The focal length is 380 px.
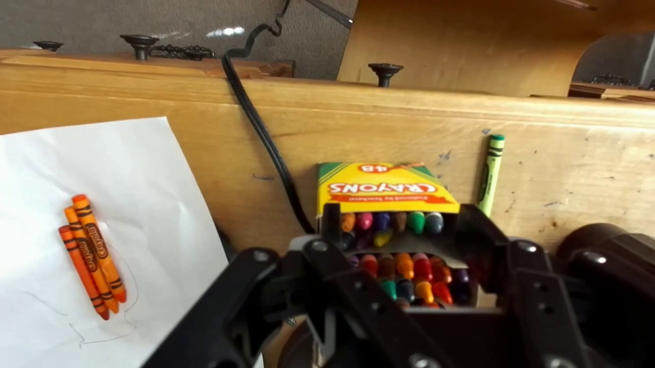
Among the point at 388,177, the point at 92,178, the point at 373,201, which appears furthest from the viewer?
the point at 92,178

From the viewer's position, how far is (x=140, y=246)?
0.27 m

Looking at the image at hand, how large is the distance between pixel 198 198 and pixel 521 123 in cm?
22.0

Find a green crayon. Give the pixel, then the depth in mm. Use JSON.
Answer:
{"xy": [492, 171], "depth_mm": 260}

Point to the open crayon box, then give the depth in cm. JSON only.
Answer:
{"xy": [381, 189], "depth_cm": 20.7}

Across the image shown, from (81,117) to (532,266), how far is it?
0.27 m

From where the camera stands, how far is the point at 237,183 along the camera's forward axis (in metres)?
0.27

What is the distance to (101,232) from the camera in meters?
0.27

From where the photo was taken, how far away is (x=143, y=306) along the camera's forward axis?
29.2cm

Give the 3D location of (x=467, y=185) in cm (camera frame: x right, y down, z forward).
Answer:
(9.9, 0.0, 27.0)

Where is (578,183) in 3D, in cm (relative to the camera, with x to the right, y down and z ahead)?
(18.0, -0.2, 27.3)

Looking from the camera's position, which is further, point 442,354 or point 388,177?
point 388,177

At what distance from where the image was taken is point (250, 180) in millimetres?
264

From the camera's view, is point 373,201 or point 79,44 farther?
point 79,44

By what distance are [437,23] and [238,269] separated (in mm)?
553

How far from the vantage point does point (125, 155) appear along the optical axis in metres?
0.23

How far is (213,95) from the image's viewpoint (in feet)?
0.81

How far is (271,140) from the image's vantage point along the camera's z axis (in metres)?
0.25

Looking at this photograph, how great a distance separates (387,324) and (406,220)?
104 mm
